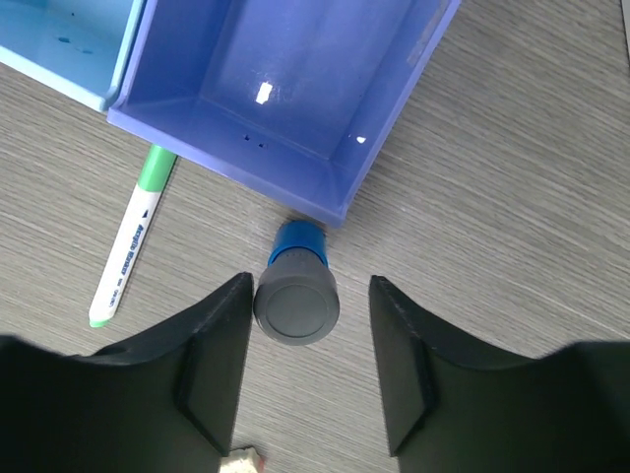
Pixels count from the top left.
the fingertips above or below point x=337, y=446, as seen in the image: Above.
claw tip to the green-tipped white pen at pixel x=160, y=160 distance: 10 cm.
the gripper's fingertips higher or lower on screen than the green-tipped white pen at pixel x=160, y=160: Lower.
